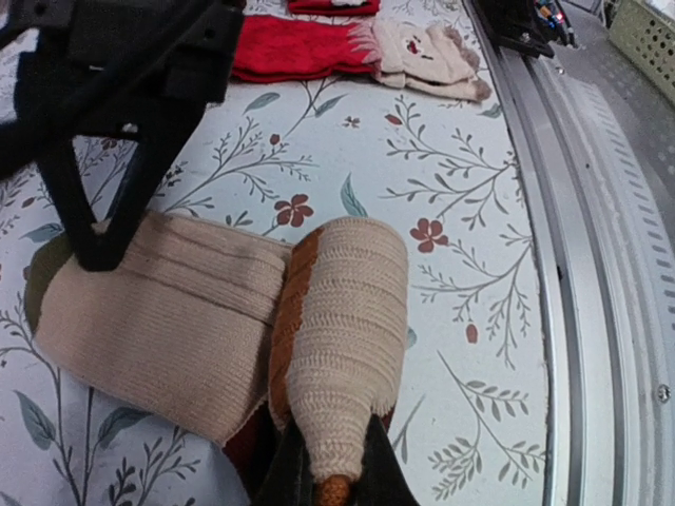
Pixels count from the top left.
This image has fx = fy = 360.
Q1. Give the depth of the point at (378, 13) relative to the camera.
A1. 28.1 centimetres.

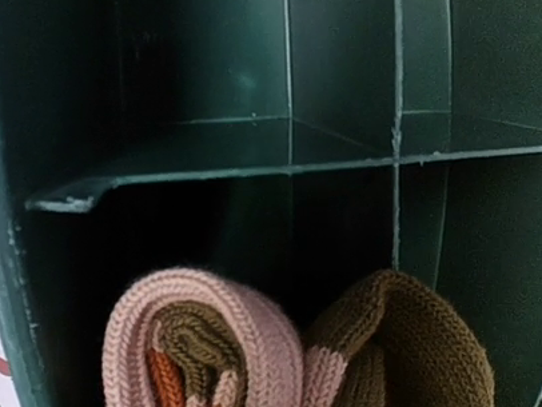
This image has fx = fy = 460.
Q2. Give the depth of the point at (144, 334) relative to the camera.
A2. 6.6 centimetres.

